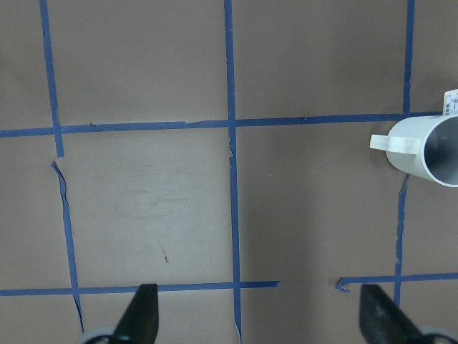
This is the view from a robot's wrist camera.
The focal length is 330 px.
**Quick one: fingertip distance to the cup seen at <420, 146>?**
roughly 30 centimetres

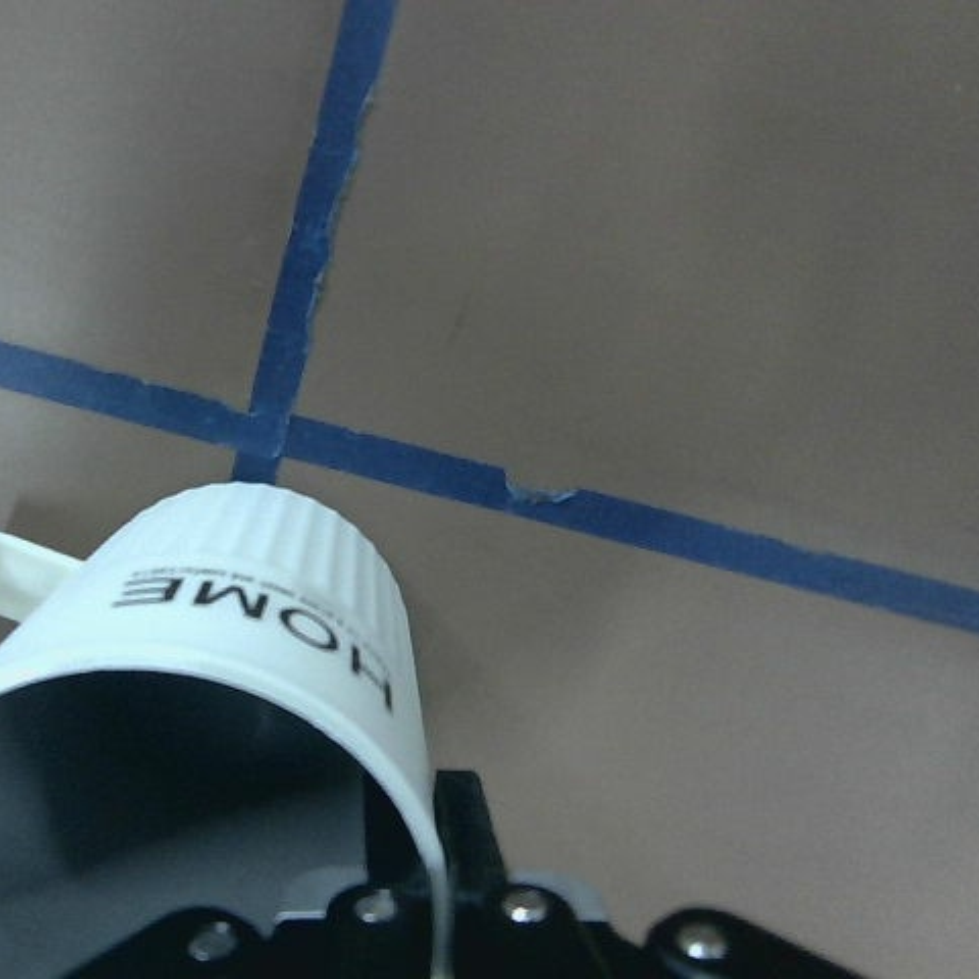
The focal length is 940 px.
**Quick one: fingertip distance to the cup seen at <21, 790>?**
roughly 7 centimetres

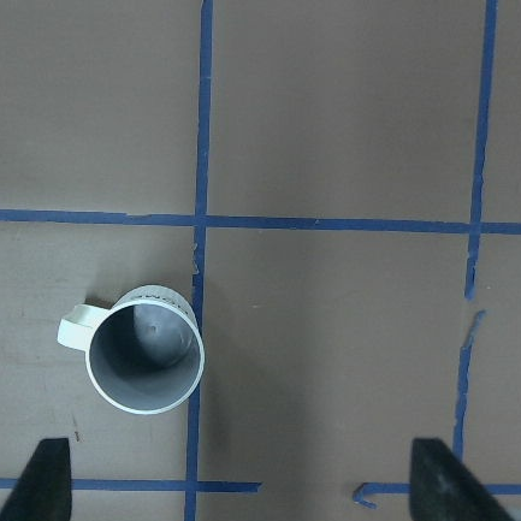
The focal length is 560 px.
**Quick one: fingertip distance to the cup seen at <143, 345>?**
roughly 34 centimetres

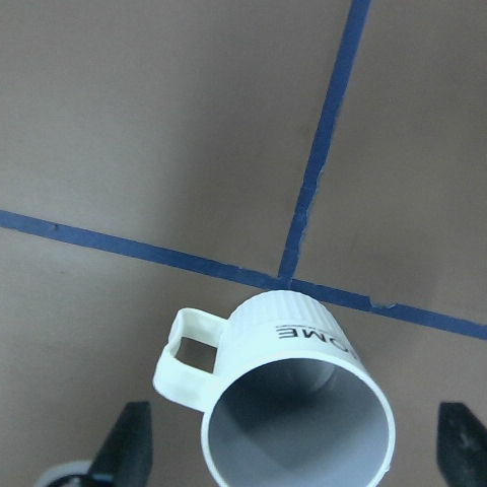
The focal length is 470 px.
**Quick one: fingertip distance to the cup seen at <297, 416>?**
roughly 13 centimetres

